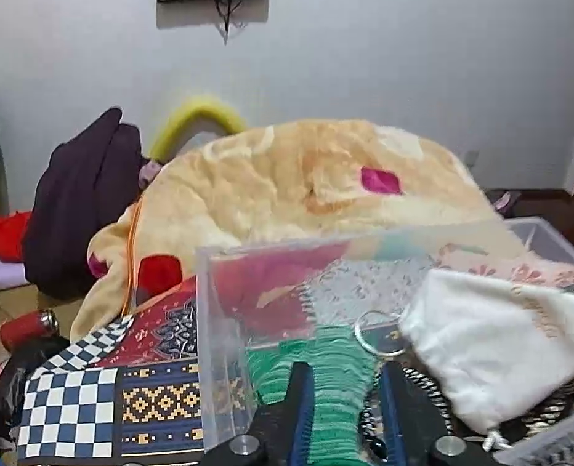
[request] What is the distance between the camera and the dark garment?
[reply] about 67 cm
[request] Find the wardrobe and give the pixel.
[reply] not found
[request] So how far away from us is the surface at (119, 260) in this picture?
[reply] about 55 cm
[request] Please give distance of the green knitted pouch at (333, 404) from the surface at (541, 80).
[reply] about 209 cm
[request] Which is further into the scene, the surface at (366, 178) or the surface at (361, 449)?
[reply] the surface at (366, 178)
[request] Which sits in front relative to the camera, the white cloth pouch or the surface at (239, 279)?
[reply] the white cloth pouch
